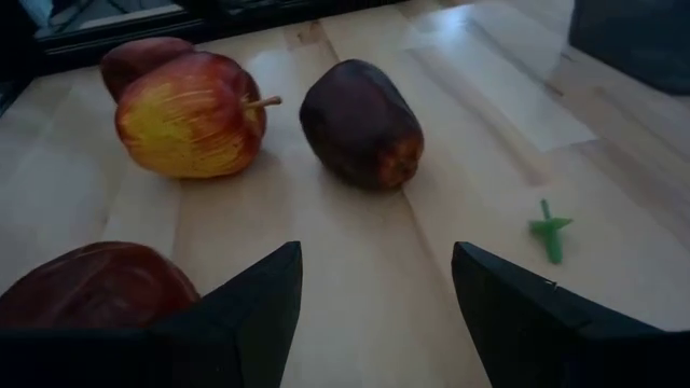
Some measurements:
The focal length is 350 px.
Question: Give the depth of the dark red apple seen at (97, 286) relative to the camera. (in cm) Return JSON.
Answer: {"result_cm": 10.4}

Question: Give the depth of the surface at (346, 160) relative to the camera. (in cm) Return JSON.
Answer: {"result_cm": 19.0}

Question: Give the depth of the surface at (390, 115) relative to the camera. (in cm) Return JSON.
Answer: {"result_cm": 18.6}

Question: Give the depth of the surface at (502, 248) relative to the camera. (in cm) Return JSON.
Answer: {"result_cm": 17.5}

Question: Give the depth of the surface at (121, 304) relative to the camera. (in cm) Return JSON.
Answer: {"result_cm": 10.4}

Question: Give the depth of the surface at (549, 166) relative to the camera. (in cm) Return JSON.
Answer: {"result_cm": 21.0}

Question: Tell me how far into the scene the surface at (590, 58) sits, measured from the camera. (in cm) Return JSON.
Answer: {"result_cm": 28.9}

Question: is the camera less than 10 cm away from the surface at (446, 100)
Return JSON.
Answer: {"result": false}

